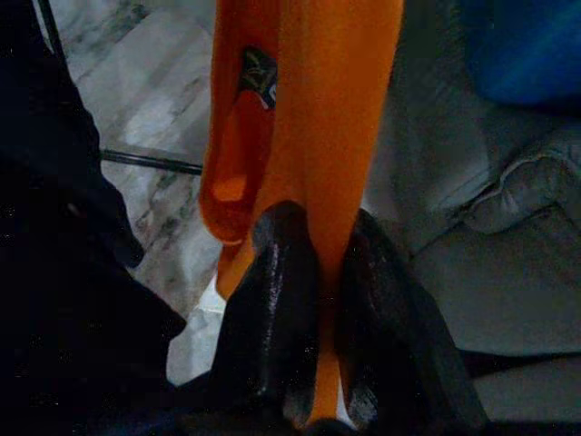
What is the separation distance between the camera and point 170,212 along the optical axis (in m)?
0.795

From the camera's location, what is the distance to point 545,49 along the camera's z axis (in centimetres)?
34.2

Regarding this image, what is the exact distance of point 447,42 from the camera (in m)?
0.510

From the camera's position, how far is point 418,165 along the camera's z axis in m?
0.569

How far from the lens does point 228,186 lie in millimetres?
180

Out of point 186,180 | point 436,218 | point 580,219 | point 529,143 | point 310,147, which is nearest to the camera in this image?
point 310,147

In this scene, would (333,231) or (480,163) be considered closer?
(333,231)

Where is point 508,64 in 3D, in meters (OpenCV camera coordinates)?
(0.226, -0.156, 0.379)

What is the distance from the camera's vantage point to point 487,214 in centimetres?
44.2

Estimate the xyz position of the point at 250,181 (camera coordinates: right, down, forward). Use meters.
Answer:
(-0.019, -0.016, 0.178)

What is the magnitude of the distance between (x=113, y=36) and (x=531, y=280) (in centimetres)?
110.4

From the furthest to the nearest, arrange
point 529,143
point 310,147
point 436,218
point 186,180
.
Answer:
point 186,180 → point 436,218 → point 529,143 → point 310,147

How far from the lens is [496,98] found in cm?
41.3

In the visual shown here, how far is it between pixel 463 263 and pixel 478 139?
0.178m

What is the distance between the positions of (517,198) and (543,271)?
79 mm

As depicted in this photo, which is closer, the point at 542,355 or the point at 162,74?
the point at 542,355

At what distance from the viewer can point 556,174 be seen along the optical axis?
0.354 m

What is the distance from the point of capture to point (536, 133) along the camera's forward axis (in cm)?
40.9

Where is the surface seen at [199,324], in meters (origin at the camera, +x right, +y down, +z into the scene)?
(-0.175, 0.212, 0.710)

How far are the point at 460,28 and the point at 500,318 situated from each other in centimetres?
37.0

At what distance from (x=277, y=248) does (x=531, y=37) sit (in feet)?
1.326

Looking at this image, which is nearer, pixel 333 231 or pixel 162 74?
pixel 333 231
